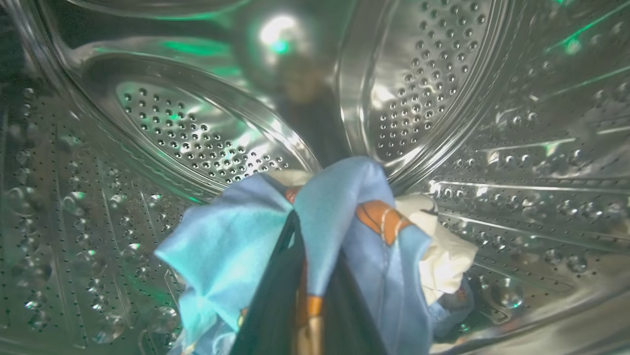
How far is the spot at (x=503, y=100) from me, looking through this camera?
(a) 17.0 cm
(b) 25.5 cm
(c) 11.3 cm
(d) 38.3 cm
b

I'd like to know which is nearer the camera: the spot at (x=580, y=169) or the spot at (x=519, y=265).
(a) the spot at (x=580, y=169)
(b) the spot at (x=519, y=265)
a

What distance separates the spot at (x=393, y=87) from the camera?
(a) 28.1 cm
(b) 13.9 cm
a

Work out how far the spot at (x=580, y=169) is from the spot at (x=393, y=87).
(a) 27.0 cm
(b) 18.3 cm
b

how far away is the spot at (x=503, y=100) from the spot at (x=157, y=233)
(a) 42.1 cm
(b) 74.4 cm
a

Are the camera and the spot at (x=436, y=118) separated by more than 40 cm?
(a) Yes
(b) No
b

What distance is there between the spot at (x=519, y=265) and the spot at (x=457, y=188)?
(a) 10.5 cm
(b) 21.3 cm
a

